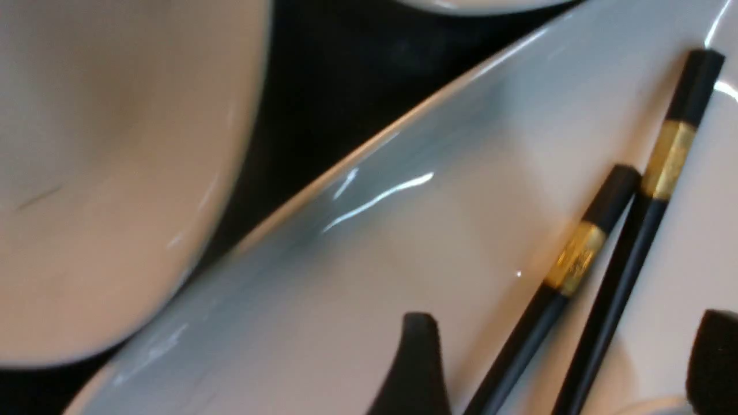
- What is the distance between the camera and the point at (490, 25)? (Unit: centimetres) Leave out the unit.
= 13.3
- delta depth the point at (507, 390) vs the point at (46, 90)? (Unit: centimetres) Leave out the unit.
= 2.3
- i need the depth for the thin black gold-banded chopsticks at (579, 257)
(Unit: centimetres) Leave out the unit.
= 14.6
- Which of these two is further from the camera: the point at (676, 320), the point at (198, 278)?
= point at (676, 320)
